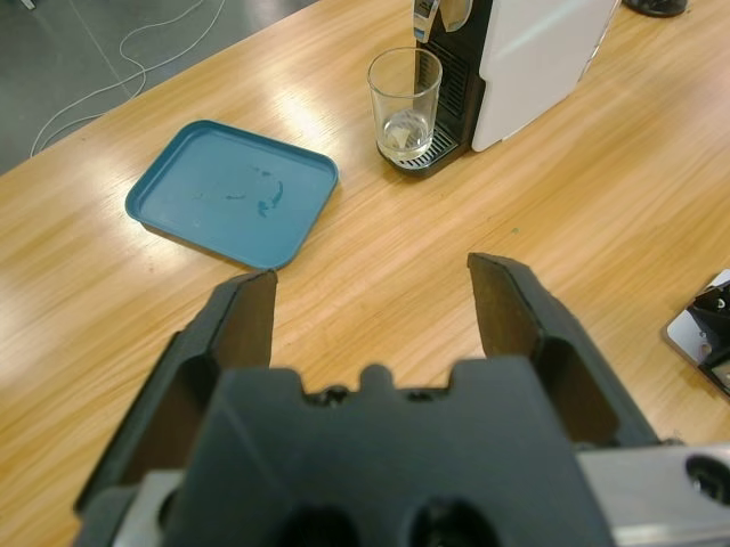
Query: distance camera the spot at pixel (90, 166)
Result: 18.1 inches.
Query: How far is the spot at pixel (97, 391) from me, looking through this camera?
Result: 13.6 inches.
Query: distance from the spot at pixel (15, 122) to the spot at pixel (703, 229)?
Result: 104.8 inches.
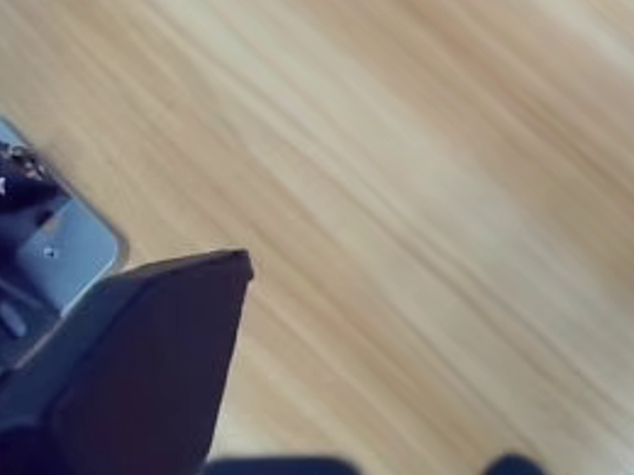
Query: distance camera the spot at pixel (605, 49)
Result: 12.7 inches.
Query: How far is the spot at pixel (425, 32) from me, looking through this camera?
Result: 14.0 inches.
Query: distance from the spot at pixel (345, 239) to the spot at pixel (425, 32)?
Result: 4.2 inches.
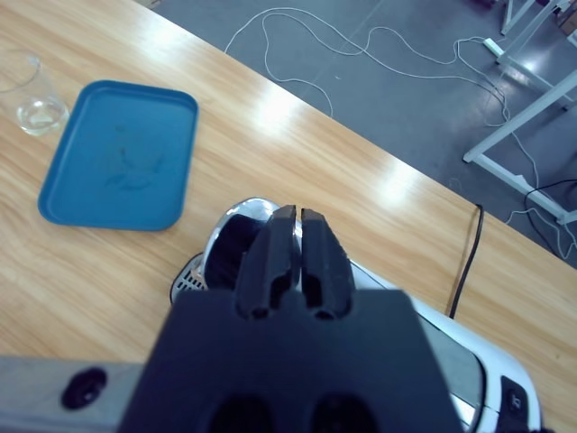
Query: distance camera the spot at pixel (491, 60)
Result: 83.1 inches.
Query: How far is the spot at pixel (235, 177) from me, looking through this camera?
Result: 15.9 inches.
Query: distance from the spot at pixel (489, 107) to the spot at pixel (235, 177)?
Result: 86.7 inches.
